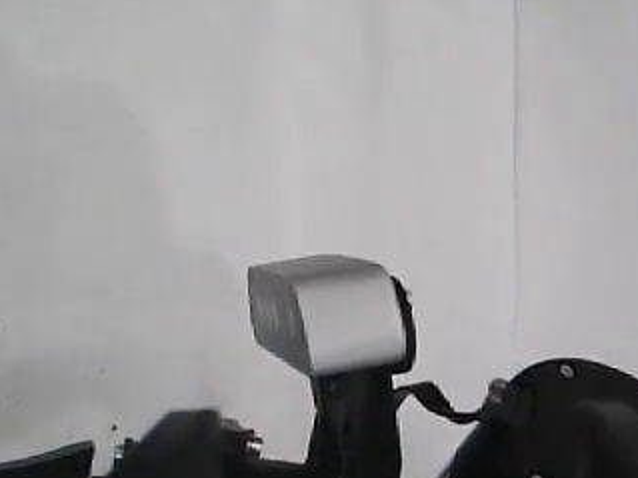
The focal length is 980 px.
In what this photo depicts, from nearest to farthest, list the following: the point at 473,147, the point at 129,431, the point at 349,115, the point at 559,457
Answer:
the point at 559,457, the point at 129,431, the point at 349,115, the point at 473,147

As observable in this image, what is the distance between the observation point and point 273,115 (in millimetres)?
539

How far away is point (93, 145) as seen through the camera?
419 mm

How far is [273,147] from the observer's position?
53.7 centimetres

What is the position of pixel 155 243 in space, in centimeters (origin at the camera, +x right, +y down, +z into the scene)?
(-7.3, 0.2, 45.0)

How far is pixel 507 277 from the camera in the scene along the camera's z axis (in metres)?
0.835

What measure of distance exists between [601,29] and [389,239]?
33.0 cm

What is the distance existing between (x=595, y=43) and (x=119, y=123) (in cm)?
53.5

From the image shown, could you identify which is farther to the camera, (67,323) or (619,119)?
(619,119)

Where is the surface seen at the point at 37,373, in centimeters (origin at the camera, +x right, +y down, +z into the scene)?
(-10.7, 5.1, 38.7)

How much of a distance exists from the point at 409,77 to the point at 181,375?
1.043 feet

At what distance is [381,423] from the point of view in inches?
9.81

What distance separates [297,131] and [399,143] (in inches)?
5.12

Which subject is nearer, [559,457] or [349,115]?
[559,457]

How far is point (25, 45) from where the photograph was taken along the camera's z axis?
0.391 meters

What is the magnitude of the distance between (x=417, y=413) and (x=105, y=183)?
31.7 cm

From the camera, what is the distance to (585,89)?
843 millimetres

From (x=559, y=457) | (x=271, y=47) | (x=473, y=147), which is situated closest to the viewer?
(x=559, y=457)

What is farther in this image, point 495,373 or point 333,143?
point 495,373

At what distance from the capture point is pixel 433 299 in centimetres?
70.1

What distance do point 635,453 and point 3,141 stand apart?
32.3 centimetres

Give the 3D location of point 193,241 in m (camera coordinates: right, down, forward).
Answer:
(-0.059, 0.001, 0.472)

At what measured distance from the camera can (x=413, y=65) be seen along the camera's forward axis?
2.292 ft
